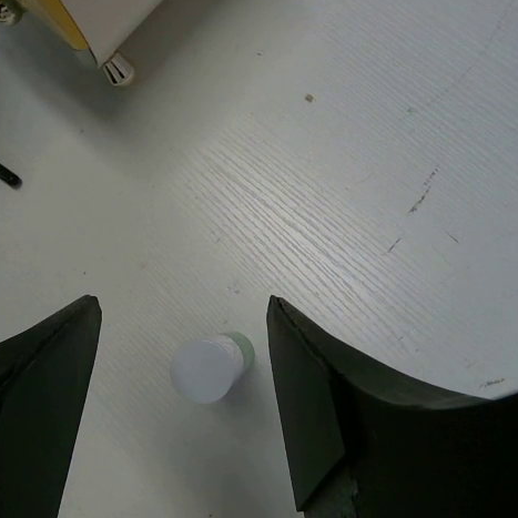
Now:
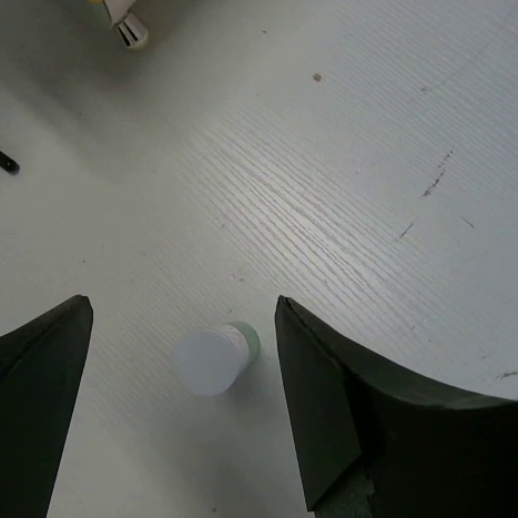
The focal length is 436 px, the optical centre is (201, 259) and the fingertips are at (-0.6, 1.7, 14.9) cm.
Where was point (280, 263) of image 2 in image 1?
[273, 276]
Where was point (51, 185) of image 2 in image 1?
[53, 199]
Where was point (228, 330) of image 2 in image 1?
[224, 340]
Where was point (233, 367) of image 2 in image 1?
[228, 376]
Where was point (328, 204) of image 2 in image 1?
[320, 219]
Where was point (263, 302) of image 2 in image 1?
[257, 312]
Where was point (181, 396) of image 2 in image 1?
[178, 404]
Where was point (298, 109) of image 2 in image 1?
[291, 128]
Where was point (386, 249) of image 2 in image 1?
[375, 262]
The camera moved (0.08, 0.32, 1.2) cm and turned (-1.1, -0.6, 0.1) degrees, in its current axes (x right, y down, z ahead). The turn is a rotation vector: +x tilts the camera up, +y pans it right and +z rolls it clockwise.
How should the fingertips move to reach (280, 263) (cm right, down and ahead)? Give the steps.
In image 1: (273, 276)
Lens distortion: small
With the camera's turn undone = (273, 276) rotated by (1.1, 0.6, -0.1) degrees = (278, 268)
Parallax in y = 268 - 263 = 5 px, too small to triangulate
Estimated depth: about 30.4 cm
Right of the camera = (x - centre x) * depth / focal length = (280 - 201) * 30.4 / 436 = 5.5 cm
Down from the camera = (y - centre y) * depth / focal length = (263 - 259) * 30.4 / 436 = 0.3 cm
Offset = (right, down, depth) - fingertips = (5.5, 0.3, 30.4) - (-0.6, 1.7, 14.9) = (6.1, -1.4, 15.5) cm
Between the fingers? no
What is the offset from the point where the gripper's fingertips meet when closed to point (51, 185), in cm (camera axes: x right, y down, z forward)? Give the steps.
In image 1: (53, 199)
Lens distortion: small
With the camera's turn undone = (53, 199) rotated by (1.1, 0.6, -0.1) degrees = (58, 191)
Parallax in x = 58 - 51 = 7 px, too small to triangulate
Estimated depth: about 34.9 cm
Right of the camera = (x - centre x) * depth / focal length = (51 - 201) * 34.9 / 436 = -12.0 cm
Down from the camera = (y - centre y) * depth / focal length = (185 - 259) * 34.9 / 436 = -5.9 cm
Offset = (right, down, depth) - fingertips = (-12.0, -5.9, 34.9) - (-0.6, 1.7, 14.9) = (-11.4, -7.6, 20.0) cm
Between the fingers? no
